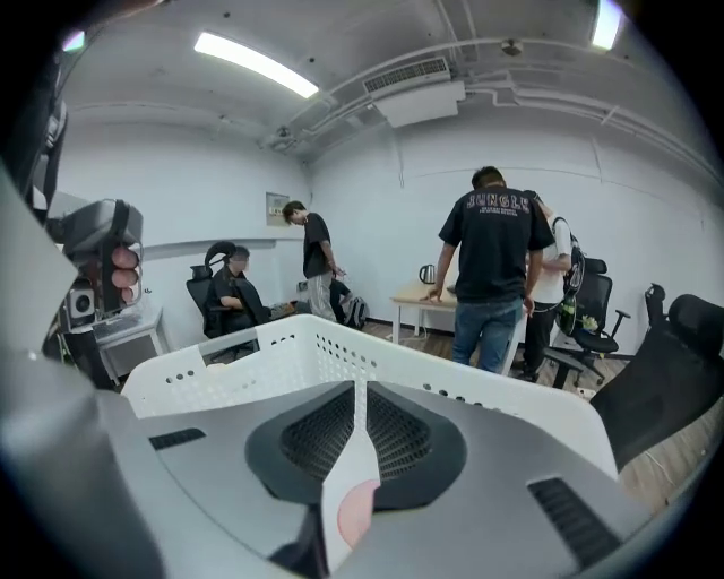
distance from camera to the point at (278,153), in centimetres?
227.7 centimetres
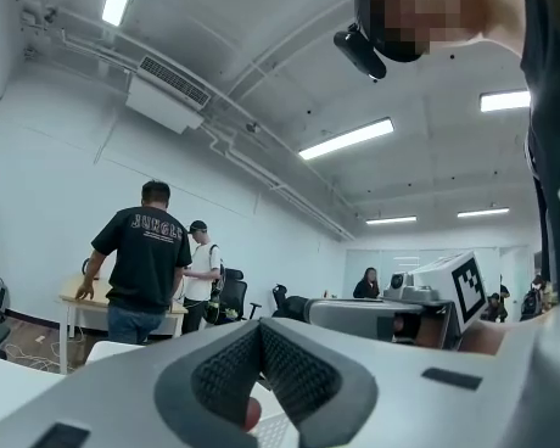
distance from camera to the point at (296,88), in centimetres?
228.0 centimetres
